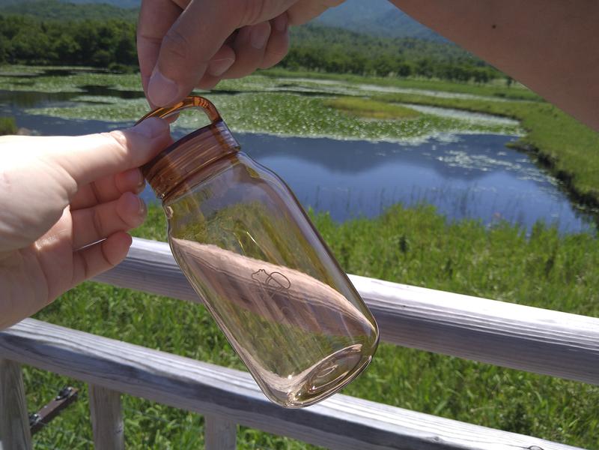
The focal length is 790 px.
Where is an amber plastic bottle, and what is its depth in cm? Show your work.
Position in the image: (259, 265)
Edge pixels: (162, 110), (338, 389)
Span in the image = √((338 - 162)² + (389 - 110)²) = 330 px
True span ≈ 17.1 cm
Depth = focal length · true span / span in the image = 790 · 17.1 / 330 = 40.9 cm
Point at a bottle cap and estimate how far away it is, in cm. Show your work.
Position in the image: (188, 147)
Edge pixels: (152, 188), (219, 114)
Span in the image = √((219 - 152)² + (188 - 114)²) = 100 px
True span ≈ 5.2 cm
Depth = focal length · true span / span in the image = 790 · 5.2 / 100 = 41.1 cm
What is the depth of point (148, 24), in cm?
41.9
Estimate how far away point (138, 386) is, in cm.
44.2
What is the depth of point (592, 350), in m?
0.42
